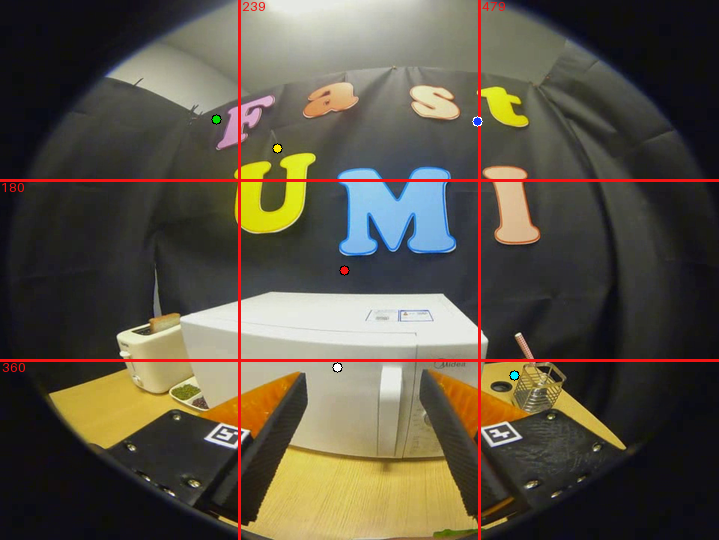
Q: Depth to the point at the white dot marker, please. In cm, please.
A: around 23.1 cm
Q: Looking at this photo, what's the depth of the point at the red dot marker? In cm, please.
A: around 68.8 cm
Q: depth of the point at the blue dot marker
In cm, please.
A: around 61.5 cm
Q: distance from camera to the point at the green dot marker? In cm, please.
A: around 79.8 cm
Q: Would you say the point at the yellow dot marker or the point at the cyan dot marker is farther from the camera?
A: the point at the yellow dot marker
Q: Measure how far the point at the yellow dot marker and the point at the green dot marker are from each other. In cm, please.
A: around 52.8 cm
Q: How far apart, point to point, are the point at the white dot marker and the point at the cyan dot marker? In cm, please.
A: around 51.1 cm
